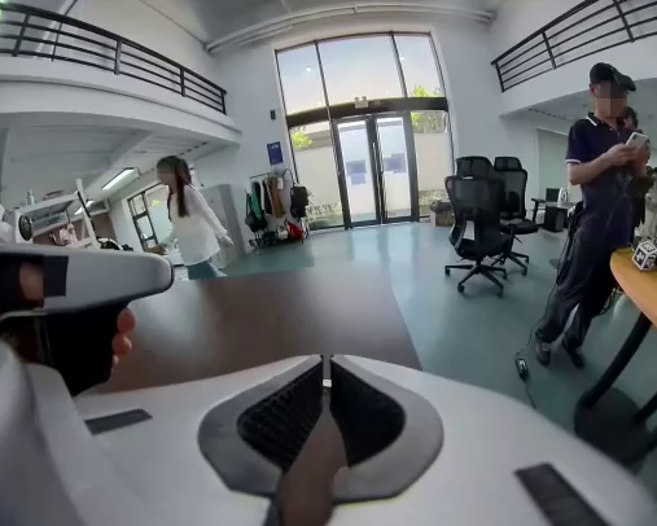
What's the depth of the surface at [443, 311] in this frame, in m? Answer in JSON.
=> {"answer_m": 1.45}
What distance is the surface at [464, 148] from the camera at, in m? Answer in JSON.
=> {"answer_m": 3.40}
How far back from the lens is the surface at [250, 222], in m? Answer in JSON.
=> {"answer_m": 4.03}
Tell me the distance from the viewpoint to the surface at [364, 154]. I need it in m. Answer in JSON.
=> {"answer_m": 3.93}
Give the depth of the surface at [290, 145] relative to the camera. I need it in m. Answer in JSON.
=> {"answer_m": 3.82}
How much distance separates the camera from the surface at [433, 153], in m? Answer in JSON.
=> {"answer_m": 3.77}
